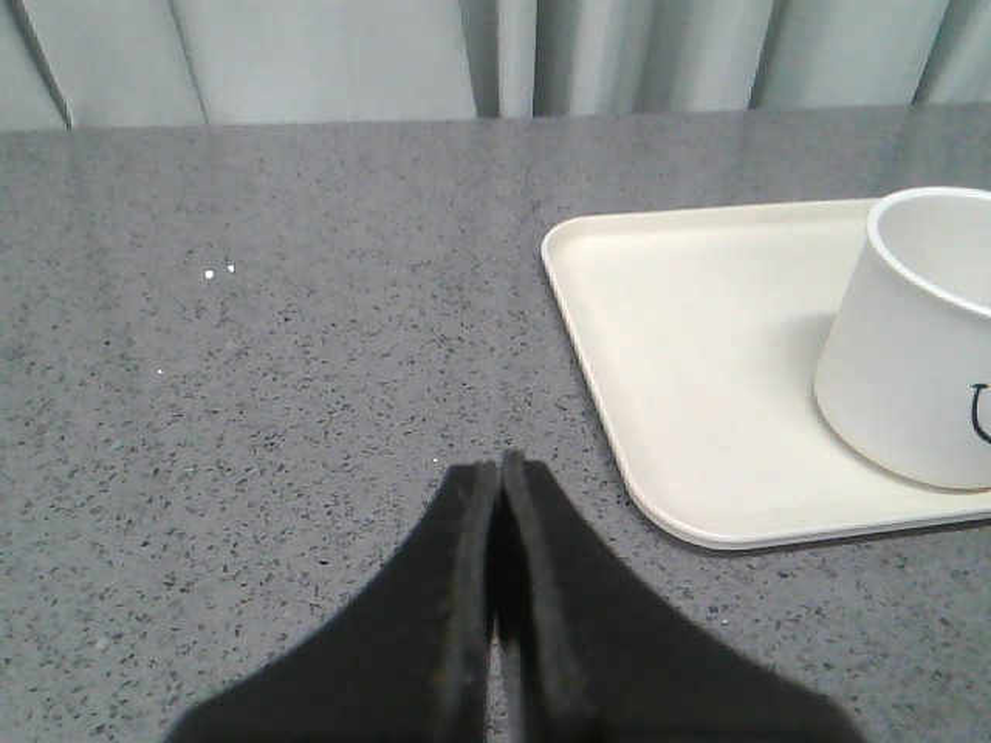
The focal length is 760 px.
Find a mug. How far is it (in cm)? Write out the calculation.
Position in the image: (903, 372)
Opposite edges: (901, 191), (901, 474)
Span in pixels = 474 − 191 = 283 px
Physical span ≈ 11.2 cm
Distance from the camera = focal length × physical span / span in pixels = 760 × 11.2 / 283 = 30.1 cm
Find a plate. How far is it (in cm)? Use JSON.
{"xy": [697, 310], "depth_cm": 38.8}
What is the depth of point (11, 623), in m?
0.249
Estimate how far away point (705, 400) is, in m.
0.338
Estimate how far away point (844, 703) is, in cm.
23.7
